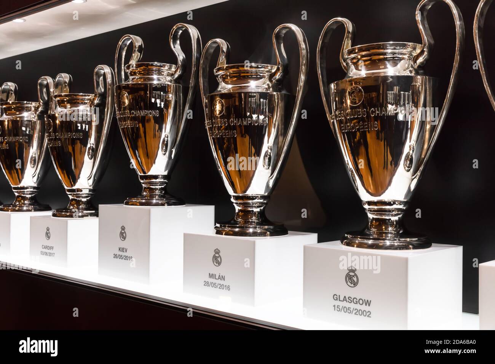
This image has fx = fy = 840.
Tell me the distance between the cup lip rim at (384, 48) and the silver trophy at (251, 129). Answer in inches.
21.8 in.
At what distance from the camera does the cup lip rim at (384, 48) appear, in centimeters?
250.8 cm.
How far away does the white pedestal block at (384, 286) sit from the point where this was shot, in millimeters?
2390 mm.
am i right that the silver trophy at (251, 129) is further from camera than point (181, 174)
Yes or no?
No.
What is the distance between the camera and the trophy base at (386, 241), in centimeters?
250.1 cm.
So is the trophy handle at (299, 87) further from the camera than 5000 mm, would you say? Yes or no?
No.
